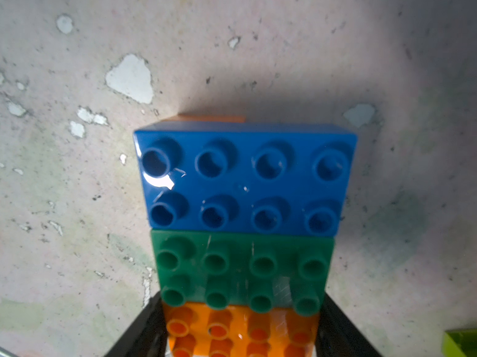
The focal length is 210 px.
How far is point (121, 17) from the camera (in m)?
0.085
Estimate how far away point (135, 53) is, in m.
0.089
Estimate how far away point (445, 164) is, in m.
0.096
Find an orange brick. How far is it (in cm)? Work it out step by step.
Pixel: (243, 332)
Opposite edges: (166, 329), (317, 329)
Size in the image = 317 - 166 = 151 px
Physical size ≈ 5.9 cm
Depth = focal length * physical size / size in the image = 210 * 5.9 / 151 = 8.2 cm
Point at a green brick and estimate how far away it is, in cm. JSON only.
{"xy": [243, 269], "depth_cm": 7.5}
